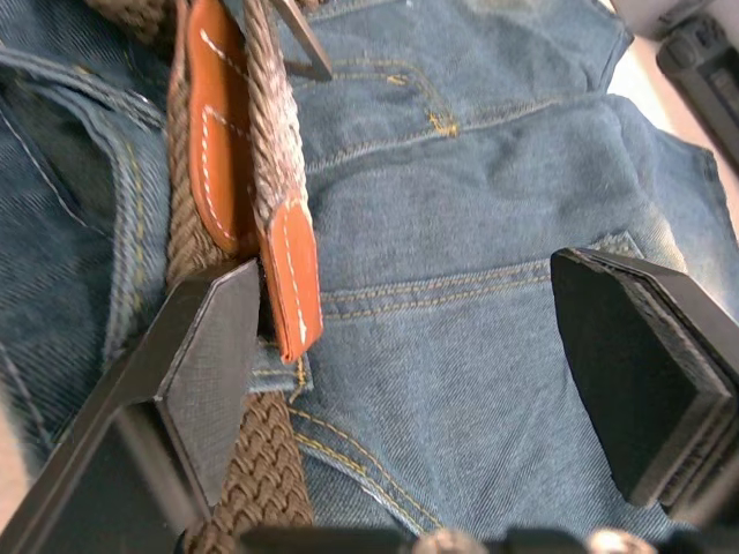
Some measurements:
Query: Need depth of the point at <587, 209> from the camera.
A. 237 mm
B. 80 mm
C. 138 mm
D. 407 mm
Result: A
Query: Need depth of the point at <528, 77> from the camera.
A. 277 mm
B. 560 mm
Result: A
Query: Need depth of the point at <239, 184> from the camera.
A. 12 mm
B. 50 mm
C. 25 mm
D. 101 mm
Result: D
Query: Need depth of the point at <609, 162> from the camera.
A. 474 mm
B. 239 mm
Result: B
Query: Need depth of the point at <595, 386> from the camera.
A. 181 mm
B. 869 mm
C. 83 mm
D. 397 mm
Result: C
